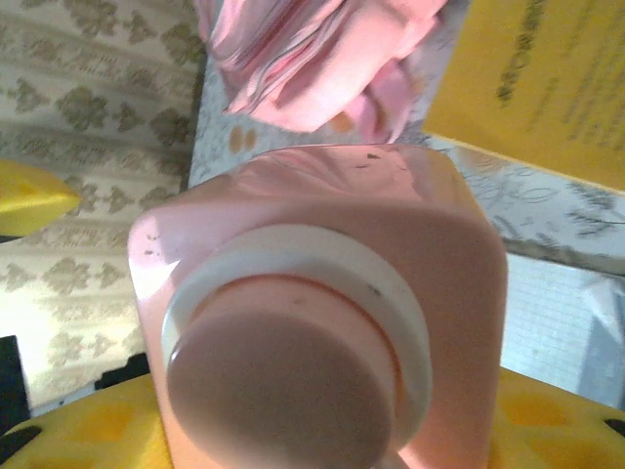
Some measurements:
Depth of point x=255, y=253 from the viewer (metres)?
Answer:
0.049 metres
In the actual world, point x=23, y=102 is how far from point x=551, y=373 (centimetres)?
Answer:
69.9 centimetres
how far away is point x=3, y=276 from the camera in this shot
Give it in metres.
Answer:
0.591 metres
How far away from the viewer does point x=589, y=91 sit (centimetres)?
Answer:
19.5 centimetres
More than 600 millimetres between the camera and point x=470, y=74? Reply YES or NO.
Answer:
NO
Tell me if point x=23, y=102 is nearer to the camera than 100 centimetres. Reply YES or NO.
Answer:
YES
